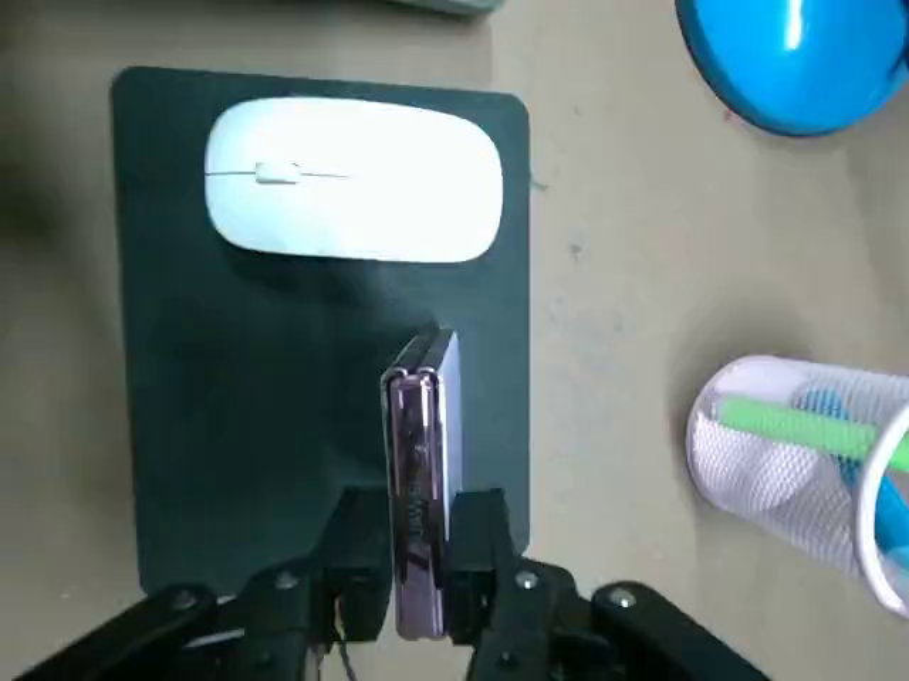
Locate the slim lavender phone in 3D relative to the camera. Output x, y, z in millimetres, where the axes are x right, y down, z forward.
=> [-8, 9, 120]
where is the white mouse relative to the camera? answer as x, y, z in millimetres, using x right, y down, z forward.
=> [-55, -63, 204]
